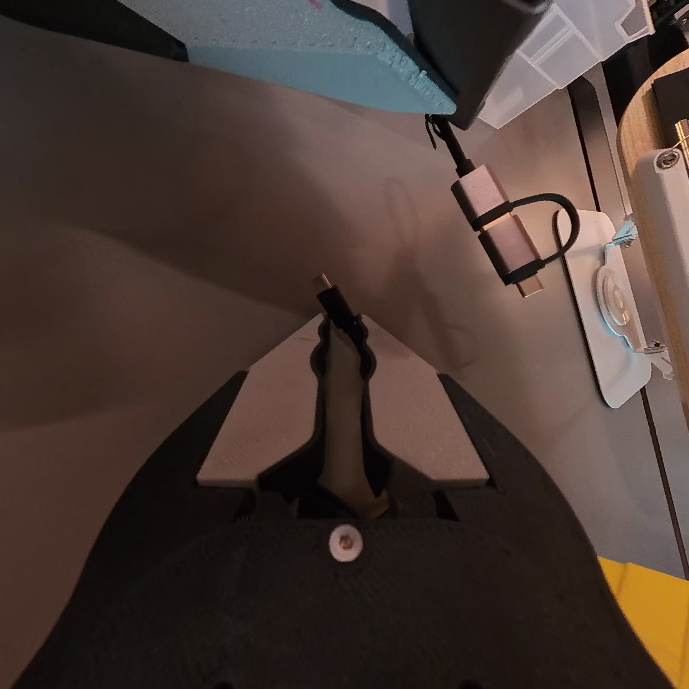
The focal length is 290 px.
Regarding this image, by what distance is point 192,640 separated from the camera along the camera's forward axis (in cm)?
4.0

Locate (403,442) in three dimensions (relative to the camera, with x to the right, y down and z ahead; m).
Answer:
(0.015, 0.025, 0.072)

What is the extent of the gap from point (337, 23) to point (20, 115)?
127mm

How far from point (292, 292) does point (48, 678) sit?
0.132 m

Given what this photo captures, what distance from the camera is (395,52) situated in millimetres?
62

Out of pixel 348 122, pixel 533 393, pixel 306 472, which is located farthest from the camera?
pixel 533 393

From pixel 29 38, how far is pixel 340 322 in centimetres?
16.1

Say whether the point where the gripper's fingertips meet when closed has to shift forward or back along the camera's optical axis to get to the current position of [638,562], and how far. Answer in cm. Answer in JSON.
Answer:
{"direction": "forward", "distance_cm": 14.3}

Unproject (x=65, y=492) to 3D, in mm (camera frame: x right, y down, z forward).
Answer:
(-93, 50, 97)

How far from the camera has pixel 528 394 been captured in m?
0.242

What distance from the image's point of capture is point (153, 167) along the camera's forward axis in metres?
0.125

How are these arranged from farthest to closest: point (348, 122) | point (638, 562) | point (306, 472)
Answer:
1. point (638, 562)
2. point (348, 122)
3. point (306, 472)

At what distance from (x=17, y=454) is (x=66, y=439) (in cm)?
1.2

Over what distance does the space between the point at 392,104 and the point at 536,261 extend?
8.1cm

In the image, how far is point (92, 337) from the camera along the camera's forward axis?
0.348 feet

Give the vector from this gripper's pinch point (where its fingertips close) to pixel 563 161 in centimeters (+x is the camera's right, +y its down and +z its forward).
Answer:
(26.7, -20.8, 19.8)

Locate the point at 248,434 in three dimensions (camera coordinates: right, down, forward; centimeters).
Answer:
(-2.5, 2.3, 7.4)

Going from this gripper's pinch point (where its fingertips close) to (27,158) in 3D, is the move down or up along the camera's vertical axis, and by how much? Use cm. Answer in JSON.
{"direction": "up", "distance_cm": 5.3}

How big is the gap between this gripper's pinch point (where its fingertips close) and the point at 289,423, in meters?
0.085

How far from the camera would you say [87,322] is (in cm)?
10.6

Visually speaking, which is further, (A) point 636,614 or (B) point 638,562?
(B) point 638,562

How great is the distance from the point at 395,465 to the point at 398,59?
91mm

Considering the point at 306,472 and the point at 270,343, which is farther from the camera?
the point at 270,343

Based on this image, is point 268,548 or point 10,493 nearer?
point 268,548

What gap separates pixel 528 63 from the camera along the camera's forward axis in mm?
211

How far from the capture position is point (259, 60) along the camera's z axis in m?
0.064

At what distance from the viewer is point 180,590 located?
0.044 m
